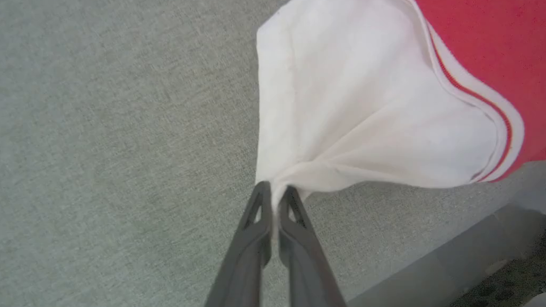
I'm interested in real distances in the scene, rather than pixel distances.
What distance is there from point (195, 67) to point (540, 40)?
21.0cm

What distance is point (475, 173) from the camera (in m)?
0.14

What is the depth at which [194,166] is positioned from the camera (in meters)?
0.15

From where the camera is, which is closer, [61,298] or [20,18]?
[61,298]

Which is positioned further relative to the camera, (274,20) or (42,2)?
(42,2)

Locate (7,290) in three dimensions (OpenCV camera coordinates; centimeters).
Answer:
(-14.6, 7.5, 14.2)

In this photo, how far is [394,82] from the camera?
5.49 inches

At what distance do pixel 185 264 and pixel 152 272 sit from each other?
0.058ft

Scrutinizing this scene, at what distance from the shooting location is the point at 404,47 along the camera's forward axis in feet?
0.47

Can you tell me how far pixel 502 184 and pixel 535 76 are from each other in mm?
67

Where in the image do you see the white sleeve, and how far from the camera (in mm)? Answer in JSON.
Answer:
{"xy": [360, 121], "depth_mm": 136}

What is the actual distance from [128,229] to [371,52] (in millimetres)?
163

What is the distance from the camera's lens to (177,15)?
0.519 ft

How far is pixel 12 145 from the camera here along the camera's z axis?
0.497 ft

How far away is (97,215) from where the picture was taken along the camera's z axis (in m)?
0.14

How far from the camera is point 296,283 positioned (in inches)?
2.51

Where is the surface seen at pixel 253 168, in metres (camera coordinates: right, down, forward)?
(-0.011, 0.009, 0.146)

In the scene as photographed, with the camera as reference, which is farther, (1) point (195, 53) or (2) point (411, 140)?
(1) point (195, 53)
